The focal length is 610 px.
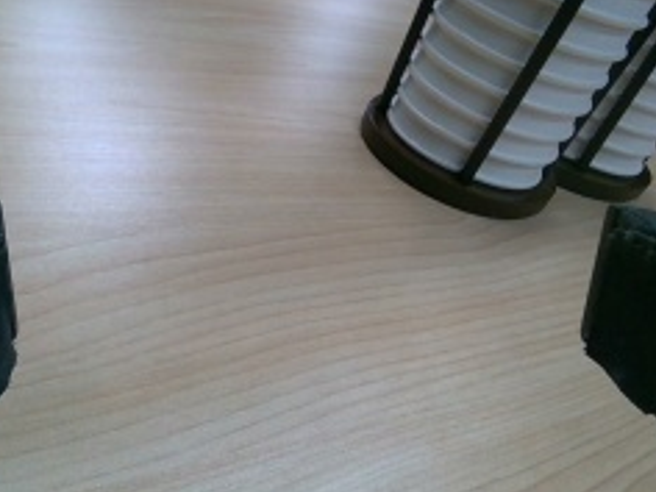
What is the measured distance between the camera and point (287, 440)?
0.170 meters

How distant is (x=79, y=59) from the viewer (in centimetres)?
29.0

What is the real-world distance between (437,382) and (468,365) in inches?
0.69

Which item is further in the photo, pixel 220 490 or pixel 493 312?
pixel 493 312

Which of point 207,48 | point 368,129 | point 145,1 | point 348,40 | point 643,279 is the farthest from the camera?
point 348,40

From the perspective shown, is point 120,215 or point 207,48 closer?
point 120,215

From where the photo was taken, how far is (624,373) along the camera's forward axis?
9.4 centimetres

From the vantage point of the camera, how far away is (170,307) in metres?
0.190

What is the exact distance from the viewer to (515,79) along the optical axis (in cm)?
27.3

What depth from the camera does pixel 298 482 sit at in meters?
0.162

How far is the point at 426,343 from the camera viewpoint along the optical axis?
222 millimetres

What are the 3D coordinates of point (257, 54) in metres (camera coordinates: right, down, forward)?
(-0.045, -0.120, 0.372)

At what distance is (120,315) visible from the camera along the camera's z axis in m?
0.180

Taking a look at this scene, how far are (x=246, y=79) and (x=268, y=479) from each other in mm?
240

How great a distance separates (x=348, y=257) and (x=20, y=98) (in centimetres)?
15.9

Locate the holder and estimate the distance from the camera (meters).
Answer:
(482,176), 0.302 meters

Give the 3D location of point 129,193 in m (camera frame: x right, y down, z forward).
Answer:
(-0.077, -0.020, 0.225)

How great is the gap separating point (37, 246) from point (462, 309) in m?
0.159
